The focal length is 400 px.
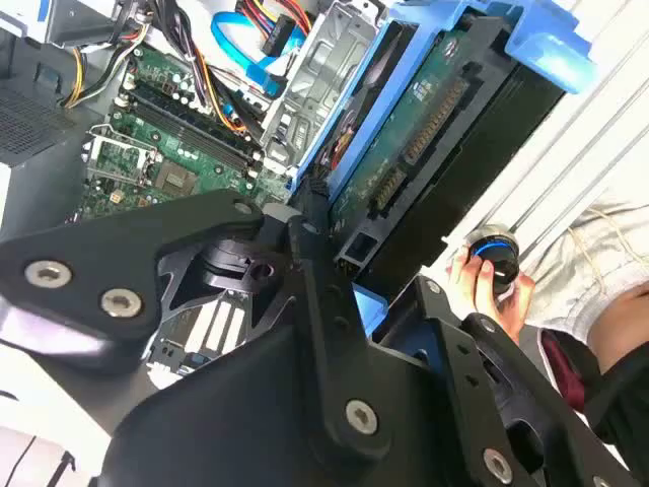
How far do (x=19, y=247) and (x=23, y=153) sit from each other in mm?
341

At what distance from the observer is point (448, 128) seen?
104mm

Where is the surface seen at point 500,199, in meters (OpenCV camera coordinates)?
(0.216, -0.051, 0.487)

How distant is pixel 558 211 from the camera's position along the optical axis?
492mm

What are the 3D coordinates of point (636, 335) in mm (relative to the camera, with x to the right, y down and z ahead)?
(537, 160, 681)

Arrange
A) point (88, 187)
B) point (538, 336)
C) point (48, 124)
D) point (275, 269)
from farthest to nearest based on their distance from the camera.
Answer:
1. point (538, 336)
2. point (88, 187)
3. point (48, 124)
4. point (275, 269)

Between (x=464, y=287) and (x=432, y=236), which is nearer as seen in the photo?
(x=432, y=236)

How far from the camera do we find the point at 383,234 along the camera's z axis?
119 millimetres

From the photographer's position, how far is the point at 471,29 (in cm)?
10.6

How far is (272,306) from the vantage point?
0.103 meters

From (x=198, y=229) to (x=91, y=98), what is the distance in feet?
1.410

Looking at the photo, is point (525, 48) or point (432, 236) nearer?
point (525, 48)

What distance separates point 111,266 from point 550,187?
0.516 metres

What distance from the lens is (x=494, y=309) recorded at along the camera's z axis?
494mm

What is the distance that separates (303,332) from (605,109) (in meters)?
0.494

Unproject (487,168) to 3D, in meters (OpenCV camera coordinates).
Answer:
(0.044, -0.020, 0.108)

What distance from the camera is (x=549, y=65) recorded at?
9.0 cm

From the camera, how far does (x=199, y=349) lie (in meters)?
0.485

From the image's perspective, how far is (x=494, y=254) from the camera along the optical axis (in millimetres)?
480

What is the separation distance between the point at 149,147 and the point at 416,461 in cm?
45.2

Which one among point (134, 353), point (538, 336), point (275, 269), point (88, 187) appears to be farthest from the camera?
point (538, 336)

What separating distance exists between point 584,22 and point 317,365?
473 millimetres

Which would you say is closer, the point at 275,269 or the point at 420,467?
the point at 420,467
